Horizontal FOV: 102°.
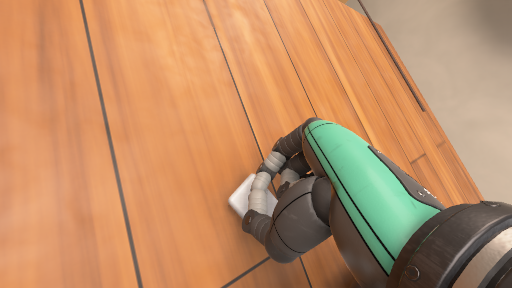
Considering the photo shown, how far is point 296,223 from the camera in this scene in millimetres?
98

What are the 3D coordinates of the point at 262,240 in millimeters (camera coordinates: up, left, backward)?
(-61, -4, -131)

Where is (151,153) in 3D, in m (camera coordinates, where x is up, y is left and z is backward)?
(-0.007, 0.081, -0.162)

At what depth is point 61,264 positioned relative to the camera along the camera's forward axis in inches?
4.48

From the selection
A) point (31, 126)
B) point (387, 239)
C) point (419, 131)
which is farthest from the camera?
point (419, 131)

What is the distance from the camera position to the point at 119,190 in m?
0.14

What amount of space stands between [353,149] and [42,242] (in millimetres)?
171

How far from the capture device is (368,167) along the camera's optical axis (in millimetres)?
86

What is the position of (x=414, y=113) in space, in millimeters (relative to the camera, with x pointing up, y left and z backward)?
(91, -473, -621)

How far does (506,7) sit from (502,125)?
77.8 centimetres

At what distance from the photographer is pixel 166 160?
167 mm

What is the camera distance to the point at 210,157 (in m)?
0.19

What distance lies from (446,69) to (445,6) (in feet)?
1.54

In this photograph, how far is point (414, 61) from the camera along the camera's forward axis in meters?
1.78

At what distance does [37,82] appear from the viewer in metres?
0.14

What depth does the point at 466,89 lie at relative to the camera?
156.3 cm

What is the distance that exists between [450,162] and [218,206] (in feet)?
2.54

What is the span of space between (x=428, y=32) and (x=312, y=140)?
226.1cm

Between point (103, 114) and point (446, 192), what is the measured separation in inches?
27.25

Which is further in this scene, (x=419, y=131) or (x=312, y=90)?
(x=419, y=131)

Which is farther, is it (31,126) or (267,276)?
(267,276)

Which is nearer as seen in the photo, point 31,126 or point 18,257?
point 18,257

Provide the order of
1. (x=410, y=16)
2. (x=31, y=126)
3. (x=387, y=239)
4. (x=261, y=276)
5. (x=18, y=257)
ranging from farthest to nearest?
(x=410, y=16)
(x=261, y=276)
(x=31, y=126)
(x=18, y=257)
(x=387, y=239)
